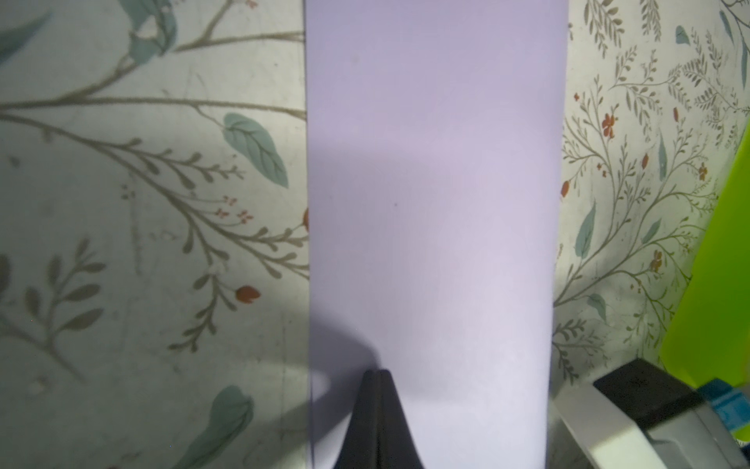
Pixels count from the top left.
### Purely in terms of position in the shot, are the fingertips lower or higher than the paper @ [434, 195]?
Lower.

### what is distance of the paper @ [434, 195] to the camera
9.8 centimeters.

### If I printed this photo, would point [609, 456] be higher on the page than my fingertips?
No.

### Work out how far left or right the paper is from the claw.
2.2 centimeters right.

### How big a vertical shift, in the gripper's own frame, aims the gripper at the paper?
5.6 centimeters up.

